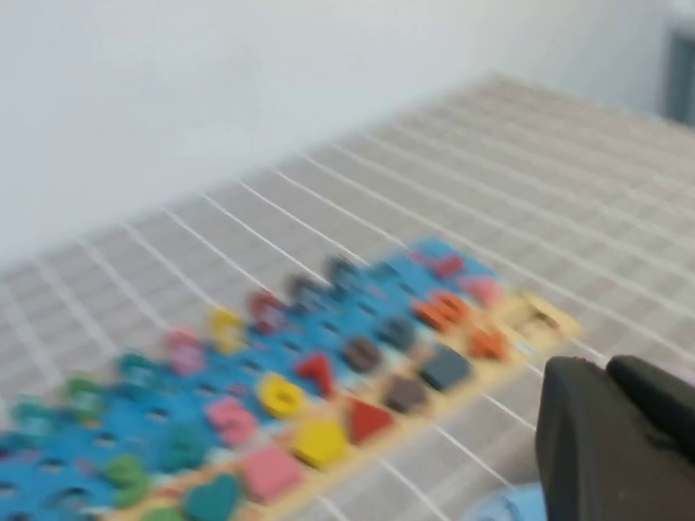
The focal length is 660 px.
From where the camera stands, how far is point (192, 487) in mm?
426

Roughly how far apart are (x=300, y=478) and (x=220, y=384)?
0.119 meters

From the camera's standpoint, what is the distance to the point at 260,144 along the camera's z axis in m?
0.832

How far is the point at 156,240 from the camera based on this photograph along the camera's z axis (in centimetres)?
72.2

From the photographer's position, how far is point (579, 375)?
0.104m

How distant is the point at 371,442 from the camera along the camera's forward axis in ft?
1.467

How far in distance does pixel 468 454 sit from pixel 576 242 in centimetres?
29.2

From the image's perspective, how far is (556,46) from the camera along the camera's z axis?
3.691 ft

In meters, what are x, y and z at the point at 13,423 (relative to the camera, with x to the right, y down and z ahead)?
(-0.254, 0.119, 0.503)

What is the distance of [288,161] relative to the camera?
86.8cm

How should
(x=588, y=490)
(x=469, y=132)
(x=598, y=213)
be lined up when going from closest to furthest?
(x=588, y=490) → (x=598, y=213) → (x=469, y=132)

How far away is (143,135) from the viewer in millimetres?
733

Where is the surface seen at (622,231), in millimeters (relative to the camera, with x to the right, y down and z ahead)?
(266, -34, 647)

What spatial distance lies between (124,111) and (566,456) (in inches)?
27.38

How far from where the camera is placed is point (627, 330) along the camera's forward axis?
1.716 ft

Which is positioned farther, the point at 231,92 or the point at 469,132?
the point at 469,132

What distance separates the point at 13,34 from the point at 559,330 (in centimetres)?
55.5

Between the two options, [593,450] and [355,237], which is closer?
[593,450]

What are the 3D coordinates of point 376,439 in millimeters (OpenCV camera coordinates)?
(18, 117, 449)

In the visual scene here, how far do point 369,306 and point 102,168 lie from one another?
349mm

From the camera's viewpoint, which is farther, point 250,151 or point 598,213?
point 250,151

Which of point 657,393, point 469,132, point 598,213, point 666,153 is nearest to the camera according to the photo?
point 657,393

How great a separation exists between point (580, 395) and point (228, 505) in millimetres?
357
